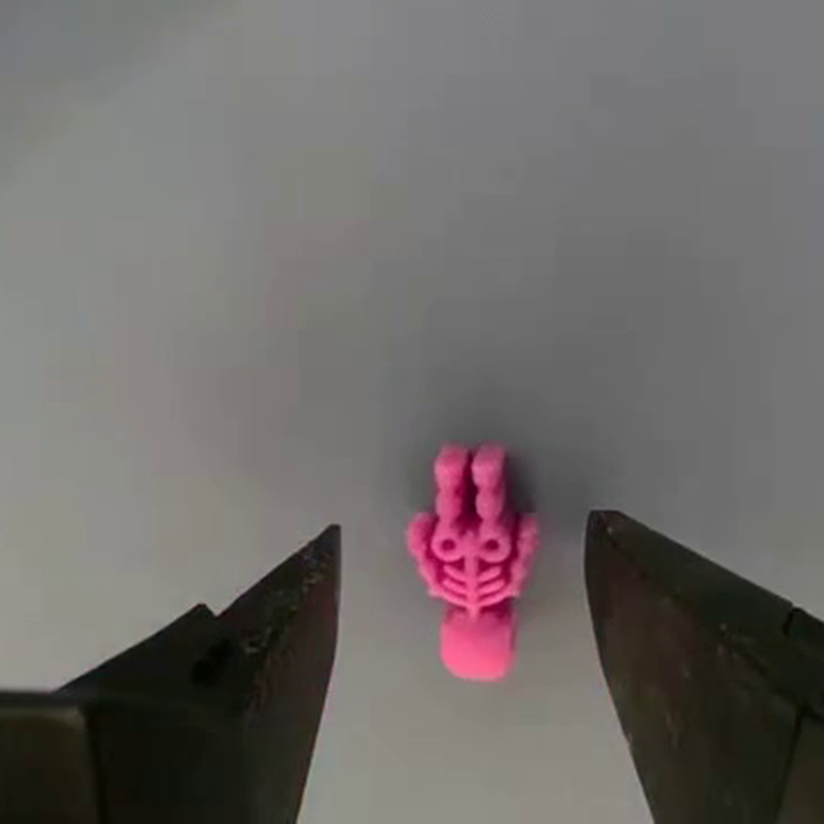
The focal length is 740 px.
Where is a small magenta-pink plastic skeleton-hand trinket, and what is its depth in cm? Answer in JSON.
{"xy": [468, 582], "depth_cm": 11.6}
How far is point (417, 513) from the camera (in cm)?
12.6
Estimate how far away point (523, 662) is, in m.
0.131
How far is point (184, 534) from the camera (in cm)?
13.6
